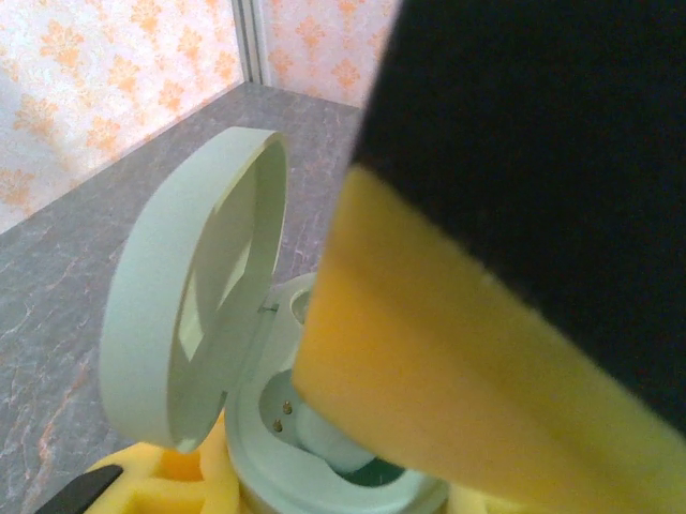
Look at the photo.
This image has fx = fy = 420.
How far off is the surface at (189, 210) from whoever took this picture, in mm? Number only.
62
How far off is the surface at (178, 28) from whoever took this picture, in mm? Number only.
670
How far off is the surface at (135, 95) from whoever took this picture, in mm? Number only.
641
